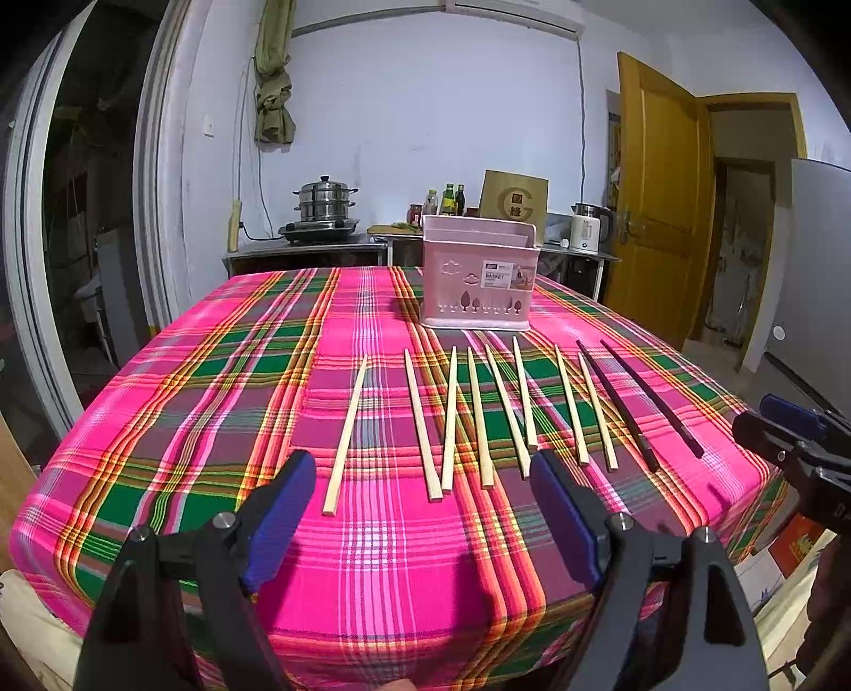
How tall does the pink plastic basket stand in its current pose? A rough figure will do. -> approximately 12 cm
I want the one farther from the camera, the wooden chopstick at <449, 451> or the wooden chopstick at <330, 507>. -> the wooden chopstick at <449, 451>
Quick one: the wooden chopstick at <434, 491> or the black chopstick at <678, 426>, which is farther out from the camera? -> the black chopstick
